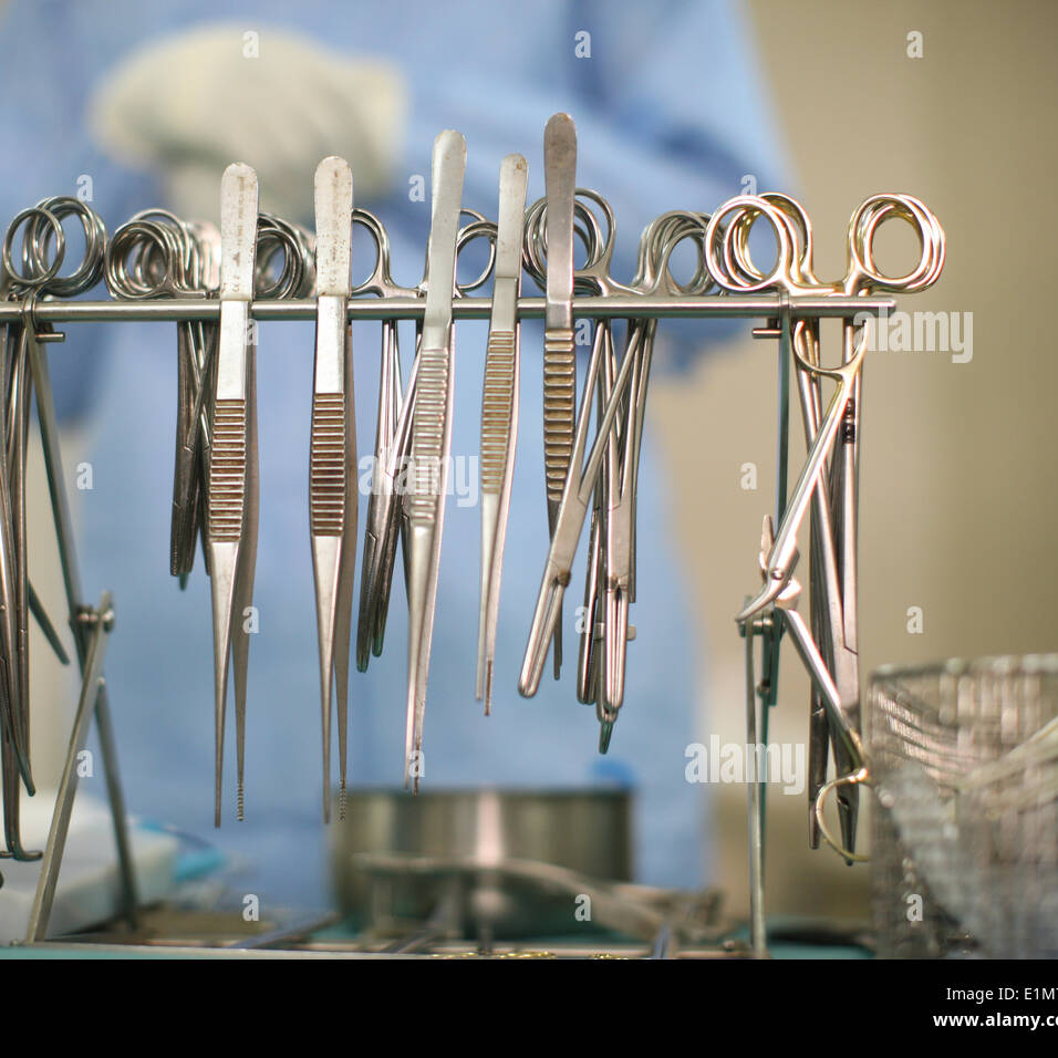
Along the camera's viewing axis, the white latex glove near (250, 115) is 940 mm out.
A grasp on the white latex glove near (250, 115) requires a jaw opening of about 95 mm.
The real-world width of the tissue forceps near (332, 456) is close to 13 mm.
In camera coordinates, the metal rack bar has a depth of 515 mm.
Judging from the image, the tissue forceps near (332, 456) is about 187 mm long.
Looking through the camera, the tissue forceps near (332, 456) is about 501 mm away.
